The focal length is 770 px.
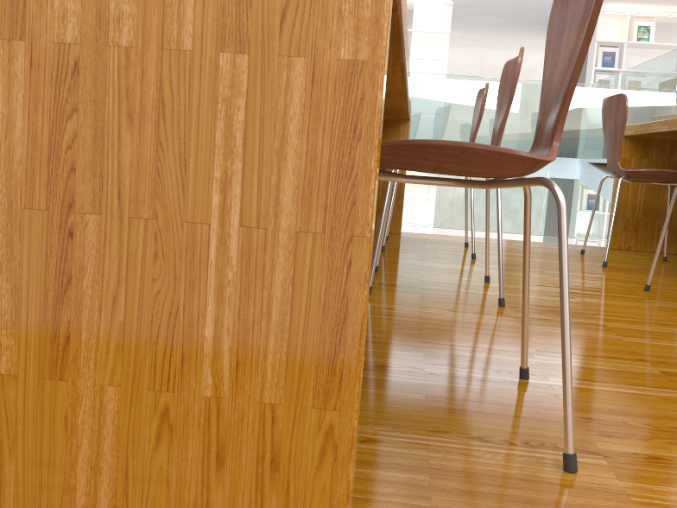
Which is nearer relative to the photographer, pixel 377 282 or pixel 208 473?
pixel 208 473

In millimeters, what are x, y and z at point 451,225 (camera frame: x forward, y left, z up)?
(3894, -571, 143)

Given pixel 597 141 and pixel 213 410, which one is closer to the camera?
pixel 213 410

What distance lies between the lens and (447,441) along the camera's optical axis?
1.05 metres

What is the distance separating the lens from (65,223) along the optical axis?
0.66 meters

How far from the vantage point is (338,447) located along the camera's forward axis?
0.66 m

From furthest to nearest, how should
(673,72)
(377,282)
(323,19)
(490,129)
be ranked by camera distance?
1. (673,72)
2. (490,129)
3. (377,282)
4. (323,19)

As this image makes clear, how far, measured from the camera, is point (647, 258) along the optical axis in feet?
11.5

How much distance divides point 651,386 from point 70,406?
1087 mm

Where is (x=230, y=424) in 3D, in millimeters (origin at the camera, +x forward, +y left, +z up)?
(665, 94, -148)

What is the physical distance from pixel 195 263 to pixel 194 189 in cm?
6

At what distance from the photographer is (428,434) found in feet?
3.51

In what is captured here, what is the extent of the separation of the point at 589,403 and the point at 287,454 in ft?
2.50

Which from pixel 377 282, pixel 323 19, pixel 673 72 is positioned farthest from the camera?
pixel 673 72

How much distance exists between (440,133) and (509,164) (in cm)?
291

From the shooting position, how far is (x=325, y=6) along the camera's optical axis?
2.02 feet

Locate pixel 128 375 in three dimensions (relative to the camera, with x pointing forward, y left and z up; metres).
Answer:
(0.67, 0.18, -0.11)

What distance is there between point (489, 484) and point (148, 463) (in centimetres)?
43

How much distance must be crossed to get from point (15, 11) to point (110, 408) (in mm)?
350

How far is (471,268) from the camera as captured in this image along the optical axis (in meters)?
2.77

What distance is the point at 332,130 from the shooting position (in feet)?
2.05

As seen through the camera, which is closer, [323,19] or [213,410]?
[323,19]

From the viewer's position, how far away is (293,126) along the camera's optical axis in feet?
2.06
